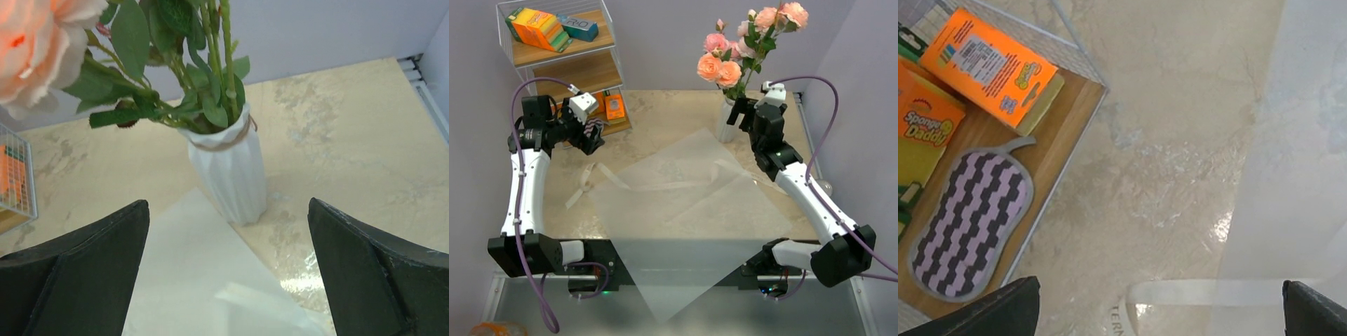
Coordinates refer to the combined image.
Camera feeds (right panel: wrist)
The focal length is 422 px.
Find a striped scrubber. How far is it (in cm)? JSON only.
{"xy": [970, 222], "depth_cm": 40.5}
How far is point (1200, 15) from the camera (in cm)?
44.8
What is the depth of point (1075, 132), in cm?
43.1
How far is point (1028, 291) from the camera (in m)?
0.138
